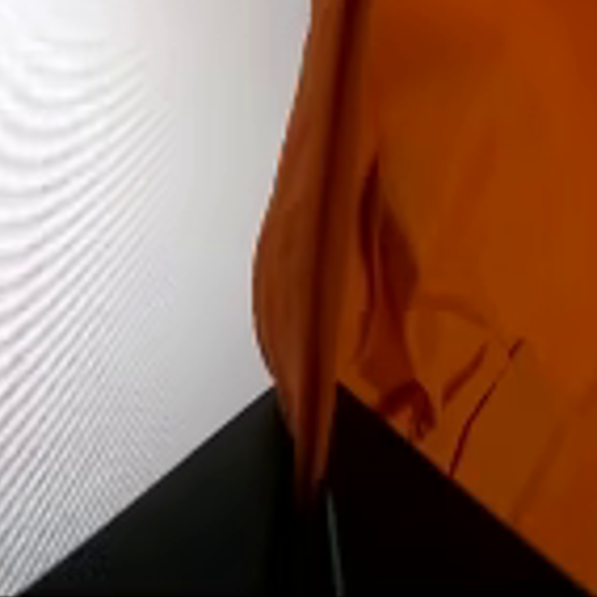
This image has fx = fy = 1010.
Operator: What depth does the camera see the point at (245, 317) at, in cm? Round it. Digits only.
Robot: 26
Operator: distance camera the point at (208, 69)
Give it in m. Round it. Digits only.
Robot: 0.25
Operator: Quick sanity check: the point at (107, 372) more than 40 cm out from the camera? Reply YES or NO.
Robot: NO.
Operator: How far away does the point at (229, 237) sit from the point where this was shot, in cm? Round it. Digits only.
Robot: 25
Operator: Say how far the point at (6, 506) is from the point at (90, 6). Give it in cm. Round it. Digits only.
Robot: 12
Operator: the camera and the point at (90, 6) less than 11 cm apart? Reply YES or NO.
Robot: NO.
